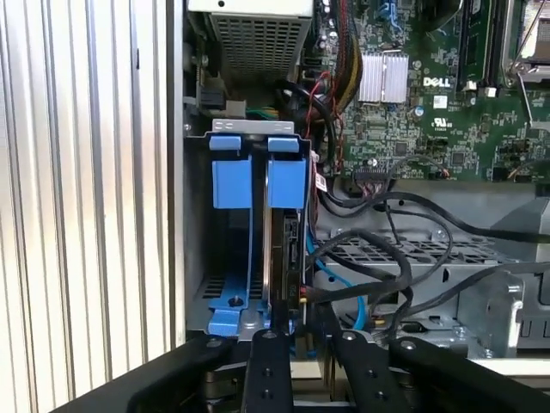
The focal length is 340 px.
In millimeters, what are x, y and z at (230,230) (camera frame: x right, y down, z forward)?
(-43, 19, 338)

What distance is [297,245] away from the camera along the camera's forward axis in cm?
19.9

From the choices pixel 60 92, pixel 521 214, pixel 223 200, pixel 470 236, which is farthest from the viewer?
pixel 470 236

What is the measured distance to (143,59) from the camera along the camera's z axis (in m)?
0.319

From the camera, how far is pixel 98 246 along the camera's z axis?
334 millimetres

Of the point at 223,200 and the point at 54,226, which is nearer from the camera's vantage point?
the point at 223,200

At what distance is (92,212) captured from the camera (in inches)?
13.00

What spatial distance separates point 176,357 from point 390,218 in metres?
0.281

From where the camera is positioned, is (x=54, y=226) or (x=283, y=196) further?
(x=54, y=226)

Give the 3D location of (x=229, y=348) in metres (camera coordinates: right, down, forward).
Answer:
(-0.013, 0.041, 0.101)

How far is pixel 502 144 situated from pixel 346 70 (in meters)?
0.194

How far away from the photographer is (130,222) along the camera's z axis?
0.335 meters

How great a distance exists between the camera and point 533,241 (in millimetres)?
263

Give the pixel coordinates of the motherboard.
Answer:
(429, 95)

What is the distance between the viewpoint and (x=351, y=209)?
1.109 ft

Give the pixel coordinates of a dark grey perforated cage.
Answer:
[387, 259]

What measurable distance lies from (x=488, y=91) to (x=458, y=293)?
187mm

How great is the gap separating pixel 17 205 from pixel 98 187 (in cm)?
7.8

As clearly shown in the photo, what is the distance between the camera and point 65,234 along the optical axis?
0.330 meters

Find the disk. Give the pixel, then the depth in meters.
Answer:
(285,249), 0.198 meters
